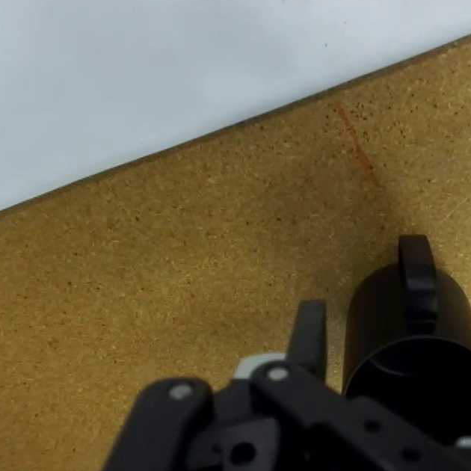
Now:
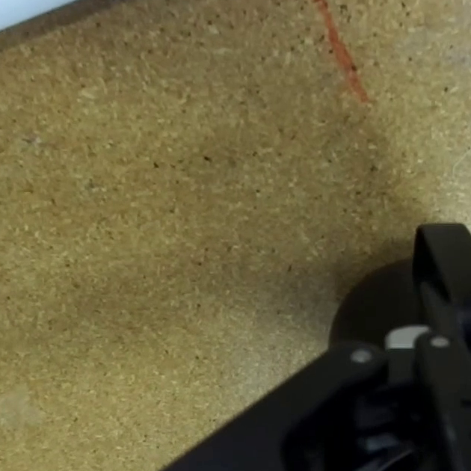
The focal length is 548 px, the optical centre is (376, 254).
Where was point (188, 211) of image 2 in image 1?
[265, 251]
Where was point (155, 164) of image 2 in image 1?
[247, 222]
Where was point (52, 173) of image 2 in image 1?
[186, 226]
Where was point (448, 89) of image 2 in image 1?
[430, 180]
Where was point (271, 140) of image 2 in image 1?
[318, 209]
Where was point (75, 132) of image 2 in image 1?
[201, 202]
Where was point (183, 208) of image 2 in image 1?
[262, 249]
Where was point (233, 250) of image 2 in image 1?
[292, 276]
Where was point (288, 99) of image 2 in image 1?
[330, 185]
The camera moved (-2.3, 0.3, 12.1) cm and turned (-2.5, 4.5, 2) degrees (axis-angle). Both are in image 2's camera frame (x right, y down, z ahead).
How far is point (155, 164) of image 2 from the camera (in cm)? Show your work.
Match in image 1: (247, 222)
Lens distortion: small
Without the rotation = (247, 222) rotated by (2.5, -4.5, -2) degrees = (199, 202)
Parallax in x = 199 - 155 = 44 px
Pixels from centre = 199 - 376 = -177 px
Depth = (focal length · move right - pixels from centre · move ahead) / parallax = (548 · (-2.3) - (-177) · 12.1) / 44 = (-1260.4 - (-2141.7)) / 44 = 881.3 / 44 = 20.0 cm
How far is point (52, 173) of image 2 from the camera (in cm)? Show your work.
Match in image 1: (186, 226)
Lens distortion: small
Without the rotation = (186, 226) rotated by (2.5, -4.5, -2) degrees = (134, 208)
Parallax in x = 134 - 52 = 82 px
Pixels from centre = 134 - 376 = -242 px
Depth = (focal length · move right - pixels from centre · move ahead) / parallax = (548 · (-2.3) - (-242) · 12.1) / 82 = (-1260.4 - (-2928.2)) / 82 = 1667.8 / 82 = 20.3 cm
